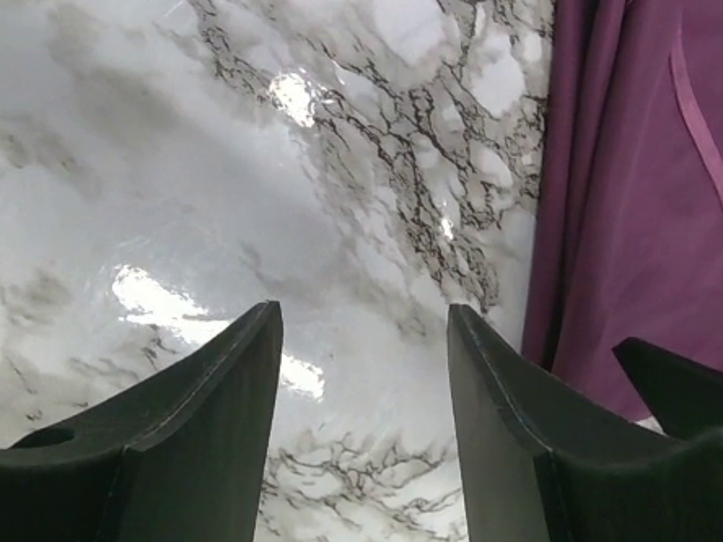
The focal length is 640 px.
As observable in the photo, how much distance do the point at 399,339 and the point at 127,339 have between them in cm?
10.1

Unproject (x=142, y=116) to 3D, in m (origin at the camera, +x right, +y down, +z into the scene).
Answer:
(-0.063, -0.045, 0.185)

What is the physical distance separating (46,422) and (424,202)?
0.480ft

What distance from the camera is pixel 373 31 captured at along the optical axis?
0.201 meters

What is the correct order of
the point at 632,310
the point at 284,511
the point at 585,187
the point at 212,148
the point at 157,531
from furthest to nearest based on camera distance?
1. the point at 632,310
2. the point at 284,511
3. the point at 585,187
4. the point at 212,148
5. the point at 157,531

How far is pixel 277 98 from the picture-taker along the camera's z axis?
198 mm

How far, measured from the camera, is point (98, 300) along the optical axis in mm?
202

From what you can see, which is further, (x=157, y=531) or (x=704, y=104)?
(x=704, y=104)

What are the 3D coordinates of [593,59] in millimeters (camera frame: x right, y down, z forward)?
(83, -76, 222)

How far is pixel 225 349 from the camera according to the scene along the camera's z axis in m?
0.115

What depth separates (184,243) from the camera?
0.673ft

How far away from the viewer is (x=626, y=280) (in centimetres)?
29.2

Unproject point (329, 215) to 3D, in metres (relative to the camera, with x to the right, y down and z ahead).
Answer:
(-0.011, -0.019, 0.221)

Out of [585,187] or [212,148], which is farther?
[585,187]

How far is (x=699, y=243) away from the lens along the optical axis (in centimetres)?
30.2

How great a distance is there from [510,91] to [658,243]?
0.117 meters

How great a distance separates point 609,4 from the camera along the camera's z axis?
211 mm

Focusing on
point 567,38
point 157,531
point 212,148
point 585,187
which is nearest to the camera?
point 157,531

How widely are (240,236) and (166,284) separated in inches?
1.09

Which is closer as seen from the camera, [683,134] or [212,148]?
[212,148]

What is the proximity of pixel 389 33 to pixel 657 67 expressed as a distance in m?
0.104

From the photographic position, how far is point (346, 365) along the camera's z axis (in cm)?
24.9

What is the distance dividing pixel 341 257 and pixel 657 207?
0.496ft
